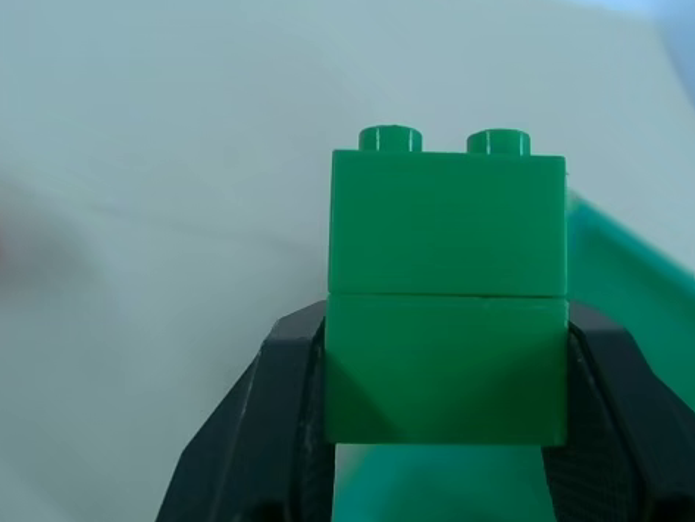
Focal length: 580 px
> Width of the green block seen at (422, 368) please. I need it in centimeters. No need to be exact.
2 centimeters.
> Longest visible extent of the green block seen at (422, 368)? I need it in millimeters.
33 millimeters.
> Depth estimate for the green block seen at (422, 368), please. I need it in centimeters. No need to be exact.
8 centimeters.
